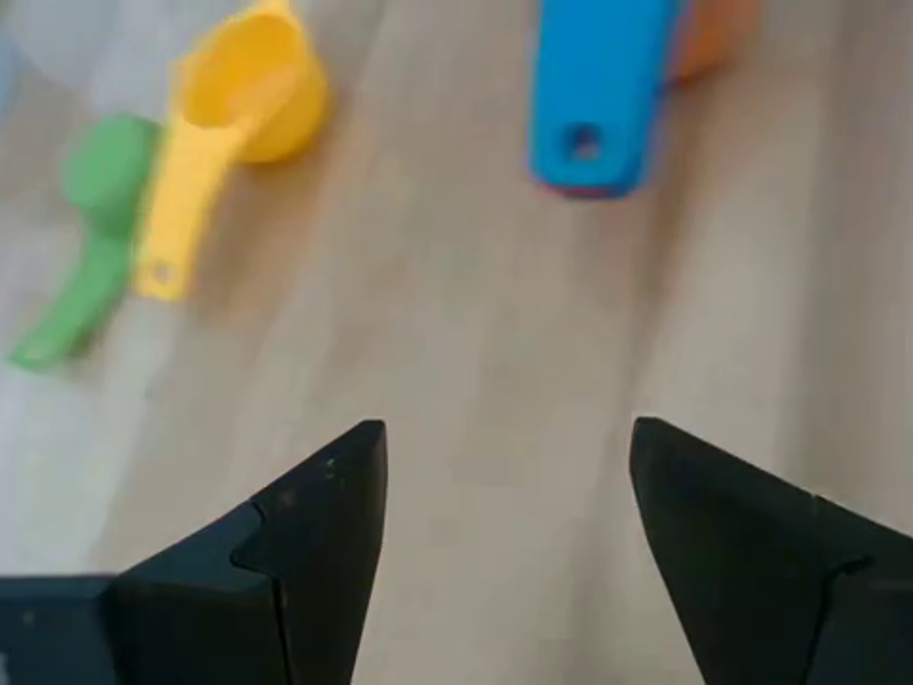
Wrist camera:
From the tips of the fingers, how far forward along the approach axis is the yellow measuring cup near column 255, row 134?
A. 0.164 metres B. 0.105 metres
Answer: A
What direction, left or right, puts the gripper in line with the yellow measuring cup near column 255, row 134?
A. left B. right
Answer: A
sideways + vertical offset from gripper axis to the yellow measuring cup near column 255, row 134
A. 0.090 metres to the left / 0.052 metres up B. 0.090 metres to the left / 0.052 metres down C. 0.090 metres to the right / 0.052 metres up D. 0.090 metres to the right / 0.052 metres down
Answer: A
